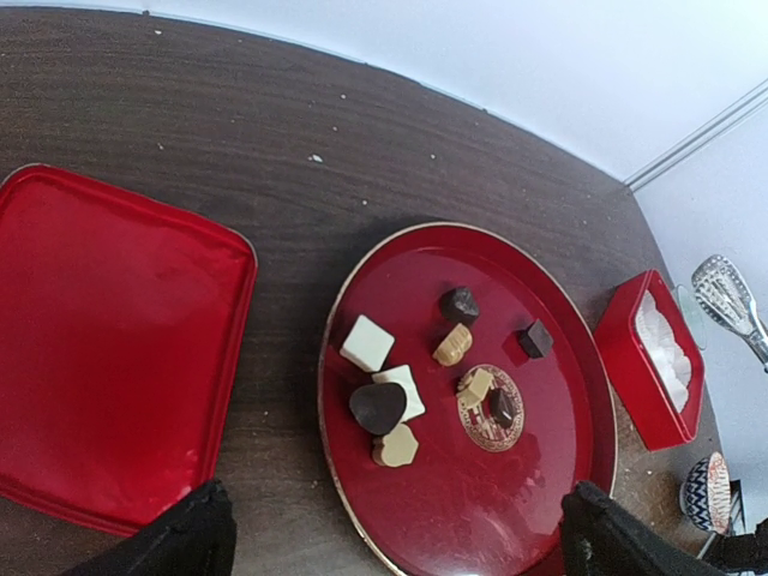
**Question:** Estimate the camera's range to the red box at x=665, y=429. I need it in metres. Reply in plain English.
**Answer:** The red box at x=665, y=429 sits about 0.384 metres away.

**Question:** Of the two, the red lid at x=126, y=291 and the round red tray at x=471, y=509, which is closest to the camera? Reply in plain English.
**Answer:** Looks like the red lid.

**Question:** how wide the white cube at x=366, y=347 is (metres)? Reply in plain English.
**Answer:** 0.027 metres

**Question:** Could you tell me the width of the chocolate at x=377, y=405 (metres)? Reply in plain English.
**Answer:** The chocolate at x=377, y=405: about 0.032 metres.

**Question:** What's the camera depth reading for the chocolate at x=377, y=405 (metres)? Reply in plain English.
**Answer:** The chocolate at x=377, y=405 sits about 0.232 metres away.

